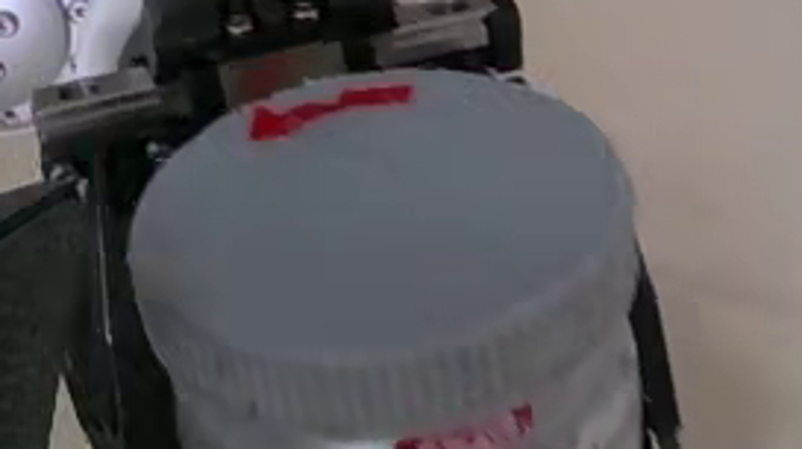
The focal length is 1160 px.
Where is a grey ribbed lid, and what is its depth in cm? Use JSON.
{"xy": [368, 259], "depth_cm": 9.1}
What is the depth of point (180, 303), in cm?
9.0
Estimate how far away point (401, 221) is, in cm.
9.6
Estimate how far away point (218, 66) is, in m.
0.170
